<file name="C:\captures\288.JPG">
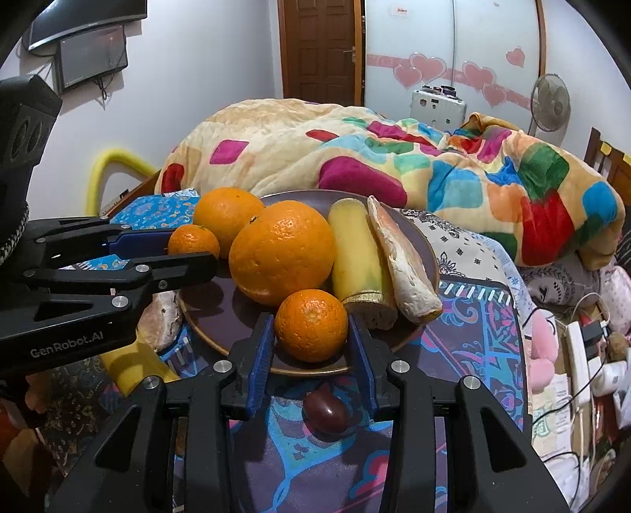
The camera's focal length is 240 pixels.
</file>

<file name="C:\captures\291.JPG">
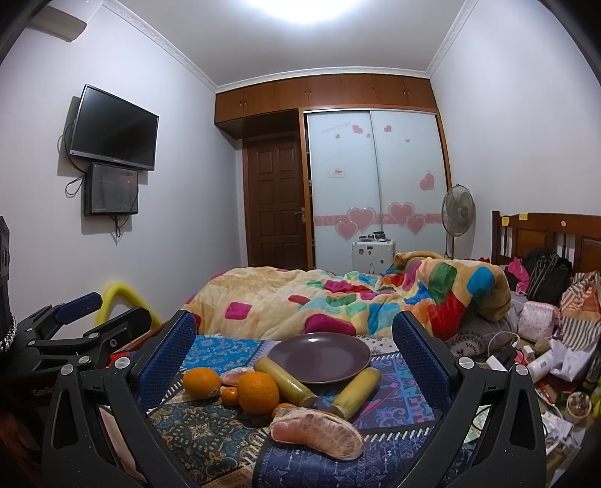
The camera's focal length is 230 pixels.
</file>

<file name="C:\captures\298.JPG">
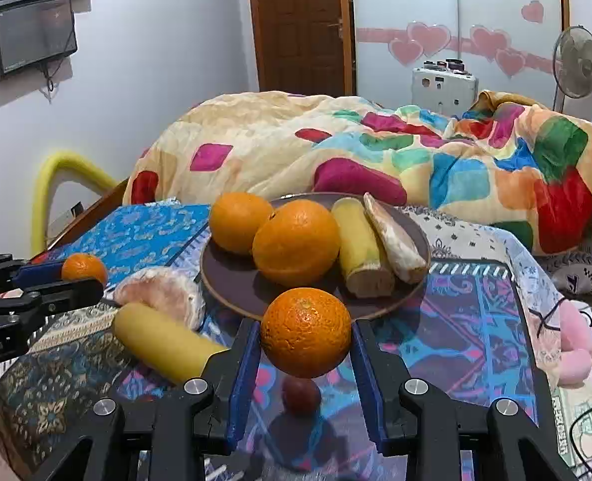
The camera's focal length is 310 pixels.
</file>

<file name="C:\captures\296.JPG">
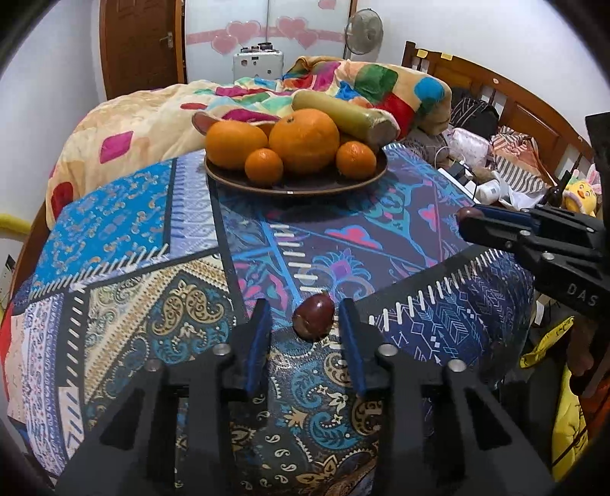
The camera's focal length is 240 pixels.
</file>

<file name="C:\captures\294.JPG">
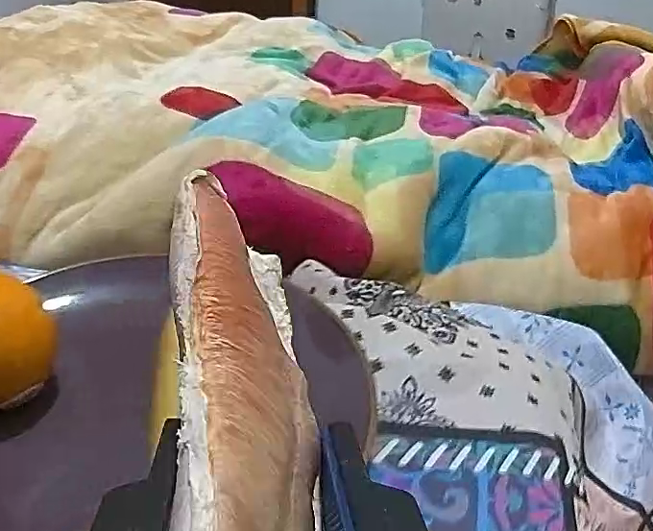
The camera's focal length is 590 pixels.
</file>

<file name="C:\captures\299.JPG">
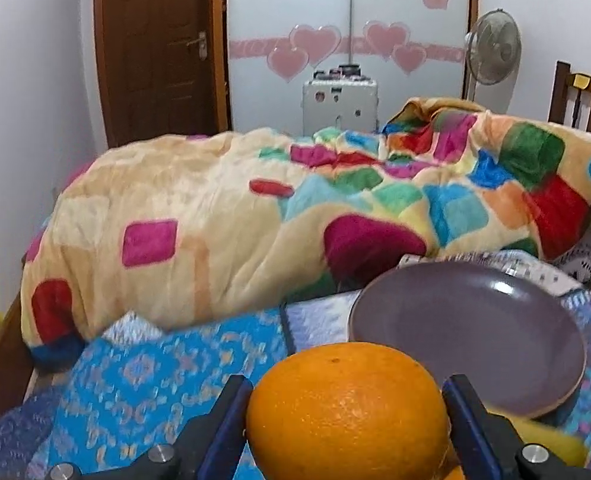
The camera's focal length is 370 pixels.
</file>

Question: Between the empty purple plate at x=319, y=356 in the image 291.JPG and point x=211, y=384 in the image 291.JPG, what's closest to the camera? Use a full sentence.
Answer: Looking at the empty purple plate at x=319, y=356 in the image 291.JPG and point x=211, y=384 in the image 291.JPG, the camera sits closer to point x=211, y=384 in the image 291.JPG.

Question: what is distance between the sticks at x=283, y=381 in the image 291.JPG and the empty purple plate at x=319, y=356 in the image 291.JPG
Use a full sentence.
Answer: The straight-line distance between the sticks at x=283, y=381 in the image 291.JPG and the empty purple plate at x=319, y=356 in the image 291.JPG is 145mm.

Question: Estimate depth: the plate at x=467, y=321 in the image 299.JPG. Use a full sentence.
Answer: Seen from the camera, the plate at x=467, y=321 in the image 299.JPG lies at a depth of 277mm.

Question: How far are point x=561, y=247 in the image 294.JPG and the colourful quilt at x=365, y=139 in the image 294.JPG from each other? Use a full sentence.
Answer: Between point x=561, y=247 in the image 294.JPG and the colourful quilt at x=365, y=139 in the image 294.JPG, the distance is 231mm.

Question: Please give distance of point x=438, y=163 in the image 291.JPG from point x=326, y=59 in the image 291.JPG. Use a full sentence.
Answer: distance from point x=438, y=163 in the image 291.JPG to point x=326, y=59 in the image 291.JPG is roughly 1602mm

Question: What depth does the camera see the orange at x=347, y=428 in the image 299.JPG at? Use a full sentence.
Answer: The distance from the camera to the orange at x=347, y=428 in the image 299.JPG is 78mm.

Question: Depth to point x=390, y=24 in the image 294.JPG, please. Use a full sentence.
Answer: Looking through the camera, point x=390, y=24 in the image 294.JPG is about 1912mm away.

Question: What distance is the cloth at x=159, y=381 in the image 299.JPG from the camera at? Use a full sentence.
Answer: In camera coordinates, the cloth at x=159, y=381 in the image 299.JPG has a depth of 260mm.

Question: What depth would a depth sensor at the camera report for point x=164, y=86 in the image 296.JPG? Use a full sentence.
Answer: Along the camera's viewing axis, point x=164, y=86 in the image 296.JPG is 1662mm out.

